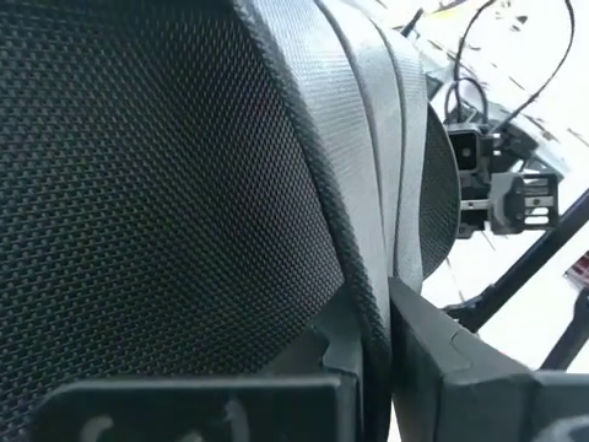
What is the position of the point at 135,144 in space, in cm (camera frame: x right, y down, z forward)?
(-3.8, -1.9, 10.0)

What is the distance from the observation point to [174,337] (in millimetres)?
111

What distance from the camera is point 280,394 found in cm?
3.5

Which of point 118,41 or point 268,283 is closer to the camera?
point 118,41

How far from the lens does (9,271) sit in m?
0.09

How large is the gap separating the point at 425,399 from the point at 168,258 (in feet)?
0.24

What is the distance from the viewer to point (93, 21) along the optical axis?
0.291ft

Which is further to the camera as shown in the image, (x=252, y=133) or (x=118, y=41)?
(x=252, y=133)

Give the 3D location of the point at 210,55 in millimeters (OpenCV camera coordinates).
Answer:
(-21, -42, 103)

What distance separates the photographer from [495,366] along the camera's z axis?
0.06 meters

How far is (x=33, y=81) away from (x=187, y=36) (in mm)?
34

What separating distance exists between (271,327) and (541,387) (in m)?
0.10

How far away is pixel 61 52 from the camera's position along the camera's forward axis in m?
0.09

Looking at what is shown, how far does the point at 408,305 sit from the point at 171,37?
8.2cm

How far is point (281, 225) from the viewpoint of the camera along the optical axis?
0.13 metres

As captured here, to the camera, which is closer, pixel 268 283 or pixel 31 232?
pixel 31 232

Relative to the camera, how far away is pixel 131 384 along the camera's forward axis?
36mm
